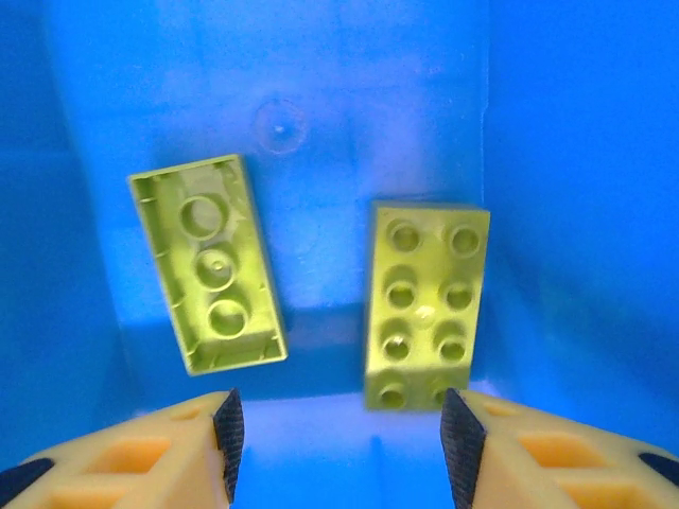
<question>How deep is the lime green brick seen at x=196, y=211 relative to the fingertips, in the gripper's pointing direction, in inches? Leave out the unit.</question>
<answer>1.7</answer>
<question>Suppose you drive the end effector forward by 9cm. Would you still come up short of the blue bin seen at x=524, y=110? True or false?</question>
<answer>false</answer>
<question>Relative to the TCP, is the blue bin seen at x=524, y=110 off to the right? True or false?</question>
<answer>true</answer>
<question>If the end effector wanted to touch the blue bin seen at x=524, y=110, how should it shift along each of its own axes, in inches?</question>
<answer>right by 1.8, then up by 2.3, then forward by 1.7</answer>
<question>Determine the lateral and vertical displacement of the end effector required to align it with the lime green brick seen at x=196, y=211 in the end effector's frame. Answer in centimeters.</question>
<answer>left by 4.1, then up by 3.1</answer>
